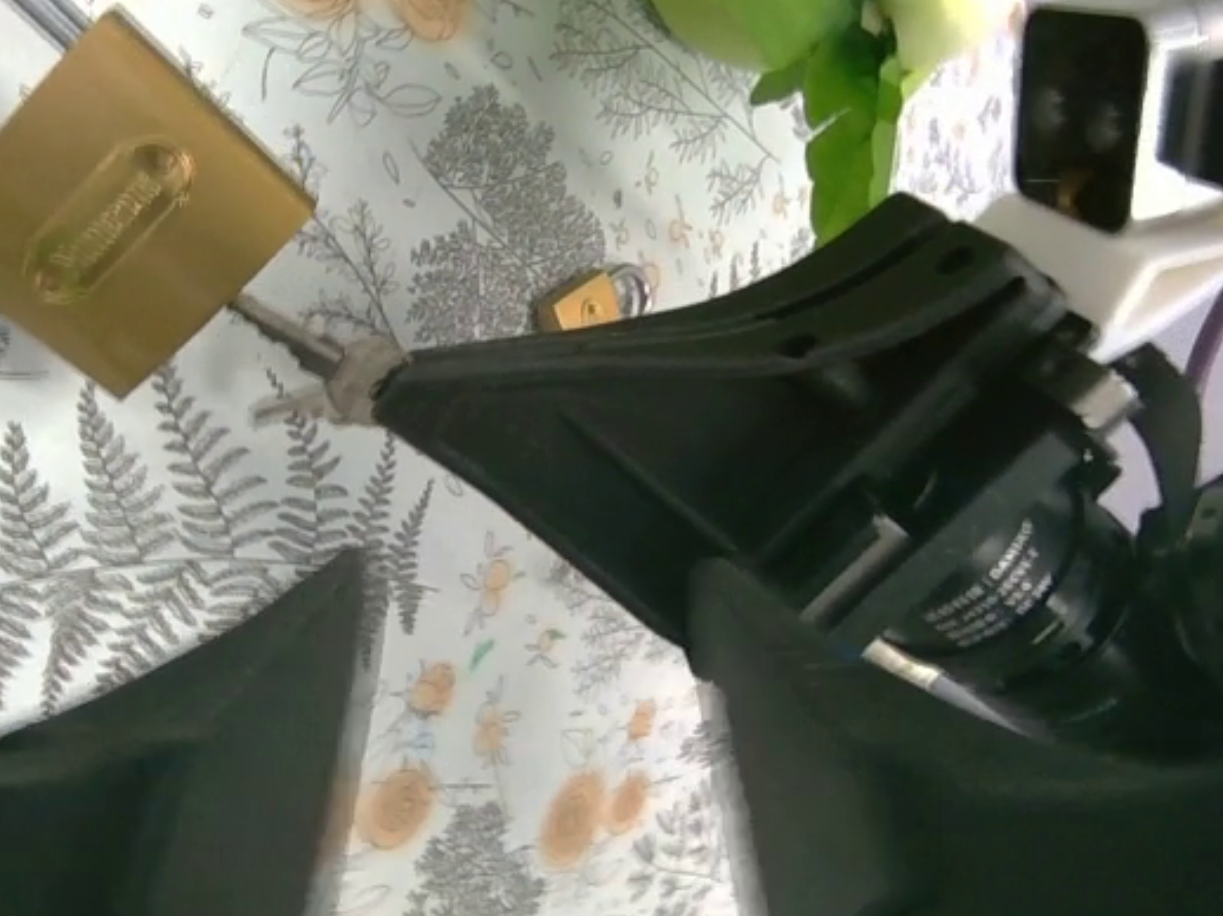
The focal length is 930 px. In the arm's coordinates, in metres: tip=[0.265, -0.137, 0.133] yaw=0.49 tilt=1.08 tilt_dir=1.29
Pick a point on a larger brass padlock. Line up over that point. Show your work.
Larger brass padlock: at (109, 230)
Where the gripper would land: (154, 481)
Gap right in the picture ≈ -0.031 m
Gap up in the picture ≈ 0.055 m
Picture right, in the arm's axes = (cos(yaw), sin(yaw)) = (cos(0.49), sin(0.49)) = (0.882, 0.471)
Picture up, in the arm's axes = (-sin(yaw), cos(yaw)) = (-0.471, 0.882)
Move = gap right × picture right + gap up × picture up = -0.031 × (0.882, 0.471) + 0.055 × (-0.471, 0.882) = (-0.053, 0.034) m
Goal = tip + move = (0.265, -0.137) + (-0.053, 0.034) = (0.212, -0.103) m
Length of the move = √((-0.053)² + 0.034²) = 0.063 m
Lined up to begin with (within 0.02 m)? 0.063 ≥ 0.02, so no
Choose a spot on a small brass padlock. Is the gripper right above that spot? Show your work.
Small brass padlock: at (584, 301)
Where the gripper would land: (154, 481)
Gap right in the picture ≈ 0.150 m
Gap up in the picture ≈ 0.040 m
Picture right, in the arm's axes = (cos(yaw), sin(yaw)) = (cos(0.49), sin(0.49)) = (0.882, 0.471)
Picture up, in the arm's axes = (-sin(yaw), cos(yaw)) = (-0.471, 0.882)
Move = gap right × picture right + gap up × picture up = 0.150 × (0.882, 0.471) + 0.040 × (-0.471, 0.882) = (0.113, 0.106) m
Goal = tip + move = (0.265, -0.137) + (0.113, 0.106) = (0.378, -0.031) m
Length of the move = √(0.113² + 0.106²) = 0.155 m
Lined up (within 0.02 m)? 0.155 ≥ 0.02, so no
